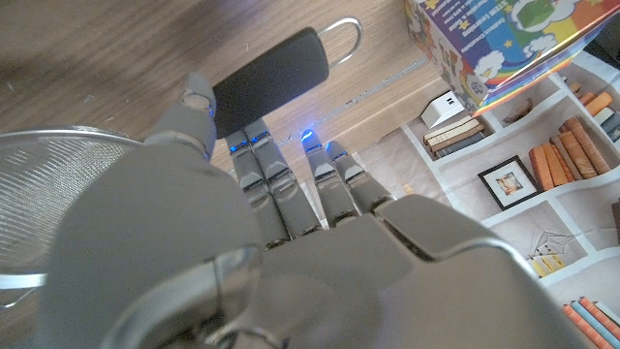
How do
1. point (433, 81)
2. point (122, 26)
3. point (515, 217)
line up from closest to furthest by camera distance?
point (122, 26)
point (433, 81)
point (515, 217)

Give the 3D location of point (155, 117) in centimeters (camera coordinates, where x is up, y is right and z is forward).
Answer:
(5.4, -14.2, 20.6)

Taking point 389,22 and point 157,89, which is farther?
point 389,22

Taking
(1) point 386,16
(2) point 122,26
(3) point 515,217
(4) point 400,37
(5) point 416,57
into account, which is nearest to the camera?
(2) point 122,26

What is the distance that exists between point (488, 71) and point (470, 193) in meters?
0.45

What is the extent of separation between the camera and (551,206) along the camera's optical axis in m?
0.51

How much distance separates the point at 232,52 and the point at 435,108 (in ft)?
1.78

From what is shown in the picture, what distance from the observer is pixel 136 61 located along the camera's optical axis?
15.8 cm

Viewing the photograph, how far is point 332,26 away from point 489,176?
566 millimetres

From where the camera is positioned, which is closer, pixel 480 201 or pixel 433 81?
pixel 433 81

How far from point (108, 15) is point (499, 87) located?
0.28 metres

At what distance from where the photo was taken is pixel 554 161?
50.6 cm

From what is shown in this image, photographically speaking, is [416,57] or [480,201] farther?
[480,201]

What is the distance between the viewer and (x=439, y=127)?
0.59 m

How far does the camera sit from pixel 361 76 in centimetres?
31.2

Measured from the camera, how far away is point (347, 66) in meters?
0.28

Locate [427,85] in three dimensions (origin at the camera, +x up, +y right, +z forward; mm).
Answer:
(180, 256, 453)

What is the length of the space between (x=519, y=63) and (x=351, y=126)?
28.8 centimetres

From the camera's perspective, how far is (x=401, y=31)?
10.63 inches

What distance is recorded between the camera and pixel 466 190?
1.766 feet

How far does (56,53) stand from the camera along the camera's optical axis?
0.442ft

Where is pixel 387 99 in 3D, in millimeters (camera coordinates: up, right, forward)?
(143, 161, 421)

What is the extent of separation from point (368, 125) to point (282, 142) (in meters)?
0.23
